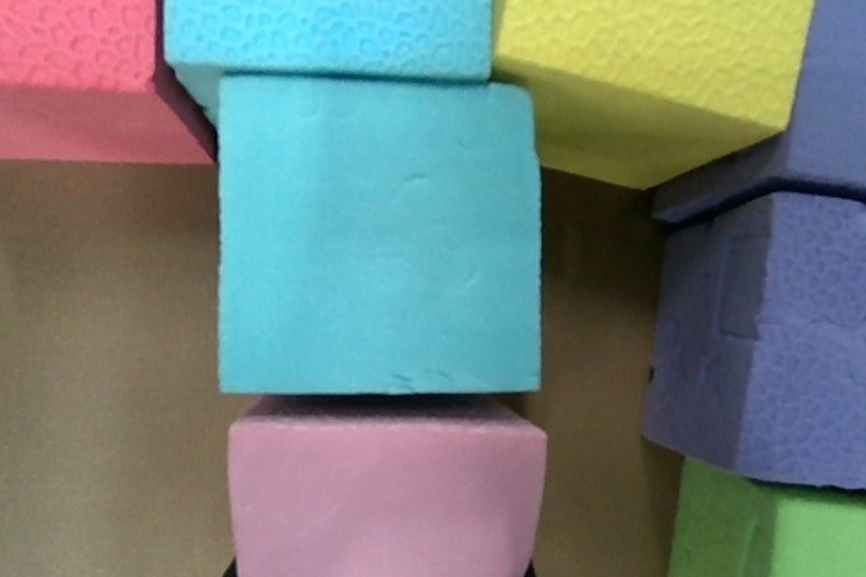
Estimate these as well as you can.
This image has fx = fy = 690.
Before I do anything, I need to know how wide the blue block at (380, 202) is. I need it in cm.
I'd estimate 5.8 centimetres.
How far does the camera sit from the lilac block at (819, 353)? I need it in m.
The depth is 0.137 metres.
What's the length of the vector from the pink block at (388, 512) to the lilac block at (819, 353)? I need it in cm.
About 9.2 centimetres apart.
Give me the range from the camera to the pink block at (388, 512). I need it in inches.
Approximately 4.9 inches.
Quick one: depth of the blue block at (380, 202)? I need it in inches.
About 4.9 inches from the camera.
